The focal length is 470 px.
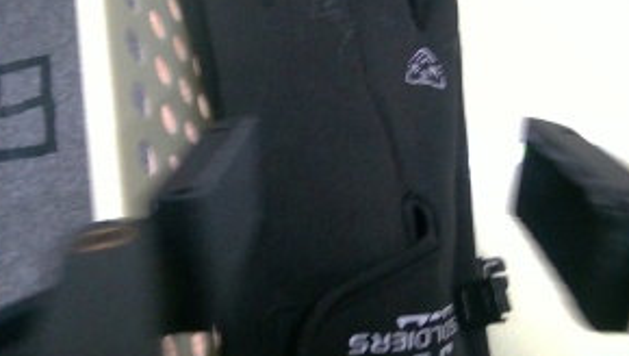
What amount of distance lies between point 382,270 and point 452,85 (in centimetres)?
7.0

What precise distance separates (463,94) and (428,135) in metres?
0.025

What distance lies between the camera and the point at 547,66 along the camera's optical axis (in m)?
0.175

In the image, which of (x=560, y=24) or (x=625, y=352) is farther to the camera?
(x=560, y=24)

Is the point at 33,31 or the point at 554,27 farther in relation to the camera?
the point at 33,31

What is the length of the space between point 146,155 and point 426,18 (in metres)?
0.109

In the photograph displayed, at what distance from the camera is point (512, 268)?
0.160 metres

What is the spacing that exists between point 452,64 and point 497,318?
87mm

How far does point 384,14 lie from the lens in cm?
16.5

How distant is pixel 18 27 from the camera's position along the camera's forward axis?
40.54 inches

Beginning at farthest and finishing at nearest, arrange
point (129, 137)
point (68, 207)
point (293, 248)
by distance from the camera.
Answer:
point (68, 207) → point (293, 248) → point (129, 137)

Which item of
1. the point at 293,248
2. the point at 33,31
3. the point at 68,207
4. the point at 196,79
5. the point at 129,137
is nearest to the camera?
the point at 129,137

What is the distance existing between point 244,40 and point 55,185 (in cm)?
92.2

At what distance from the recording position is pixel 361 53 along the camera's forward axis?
159 mm

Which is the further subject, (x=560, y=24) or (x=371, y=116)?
(x=560, y=24)

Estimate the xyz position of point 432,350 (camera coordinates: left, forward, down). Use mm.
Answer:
(-33, 131, 48)

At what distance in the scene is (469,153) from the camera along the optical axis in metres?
0.170

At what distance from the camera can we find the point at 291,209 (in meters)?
0.138

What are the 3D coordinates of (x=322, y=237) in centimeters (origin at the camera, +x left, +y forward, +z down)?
(-0.3, 14.0, 1.7)

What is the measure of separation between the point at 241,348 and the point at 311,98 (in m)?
0.077

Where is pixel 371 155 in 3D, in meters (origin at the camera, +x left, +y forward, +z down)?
(-0.018, 0.147, -0.007)

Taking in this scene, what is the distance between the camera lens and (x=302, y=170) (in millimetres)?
142

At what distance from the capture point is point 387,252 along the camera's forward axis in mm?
139
